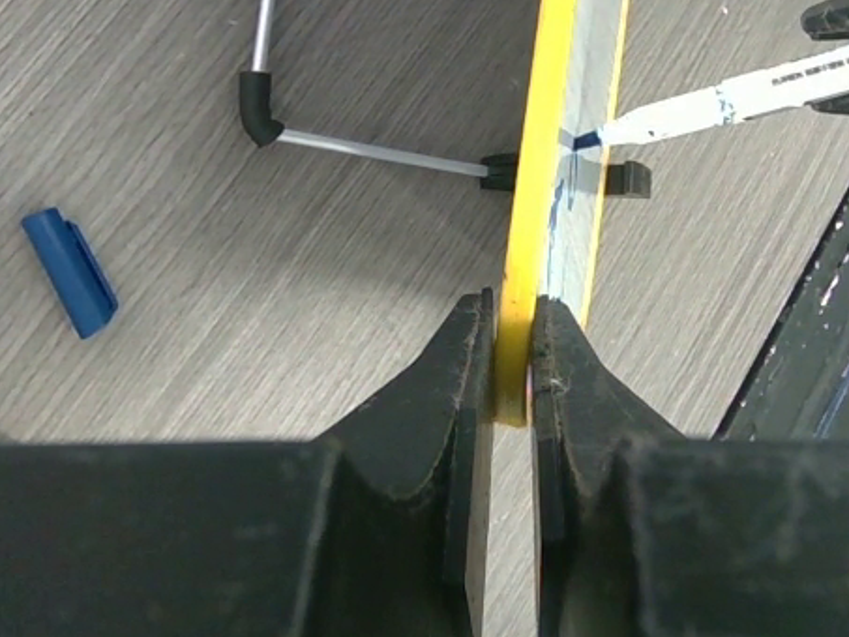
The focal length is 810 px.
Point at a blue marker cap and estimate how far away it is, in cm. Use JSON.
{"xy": [66, 255], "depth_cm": 25.2}
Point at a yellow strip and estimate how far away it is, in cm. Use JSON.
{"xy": [546, 109], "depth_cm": 13.2}
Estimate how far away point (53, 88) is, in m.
0.257
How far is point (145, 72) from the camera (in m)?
0.270
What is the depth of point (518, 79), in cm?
34.2
